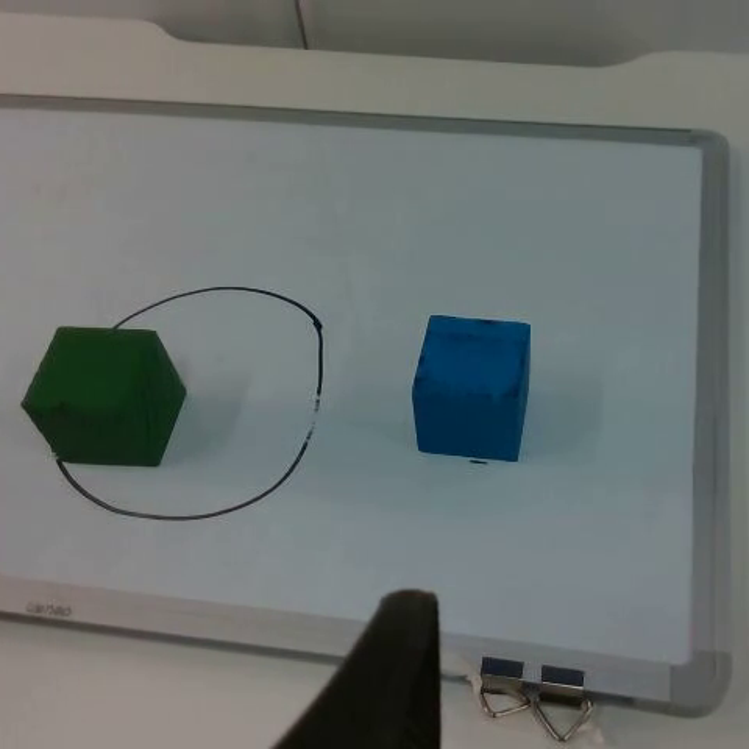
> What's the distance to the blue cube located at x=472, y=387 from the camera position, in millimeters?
435 mm.
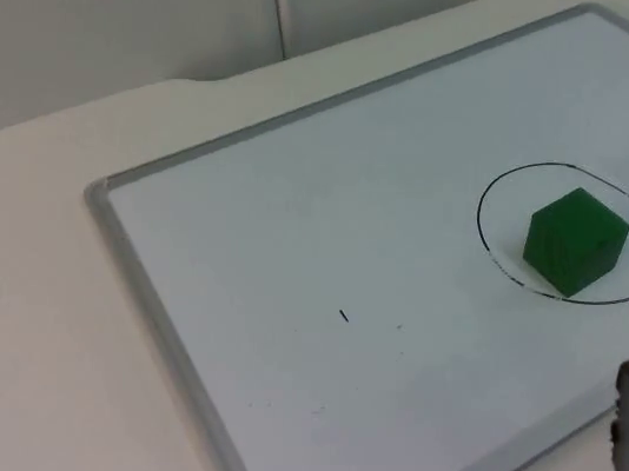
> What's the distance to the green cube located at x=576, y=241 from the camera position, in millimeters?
502 mm.
